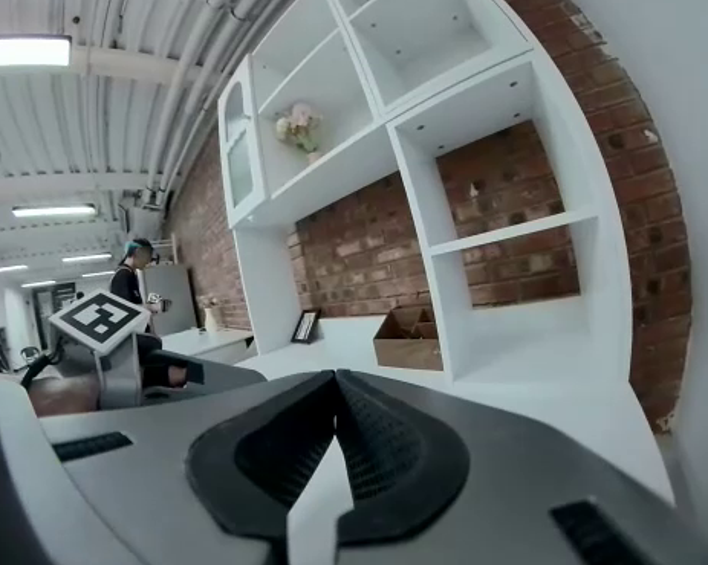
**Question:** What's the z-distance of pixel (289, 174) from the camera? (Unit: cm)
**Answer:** approx. 69.4 cm

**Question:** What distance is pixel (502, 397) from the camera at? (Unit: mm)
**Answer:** approx. 323 mm

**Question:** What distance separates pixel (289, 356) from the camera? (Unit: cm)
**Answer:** approx. 78.5 cm

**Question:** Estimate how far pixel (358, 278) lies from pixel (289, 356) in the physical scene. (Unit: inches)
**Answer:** approx. 15.0 in

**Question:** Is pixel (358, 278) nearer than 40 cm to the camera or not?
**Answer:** nope

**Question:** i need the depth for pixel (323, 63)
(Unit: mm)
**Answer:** approx. 473 mm

